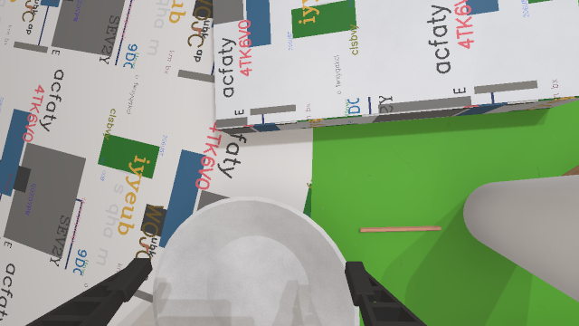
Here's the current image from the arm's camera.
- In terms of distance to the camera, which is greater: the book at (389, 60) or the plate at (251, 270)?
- the plate
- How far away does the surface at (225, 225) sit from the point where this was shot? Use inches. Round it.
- 7 inches
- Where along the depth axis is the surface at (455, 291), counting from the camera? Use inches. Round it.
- 6 inches
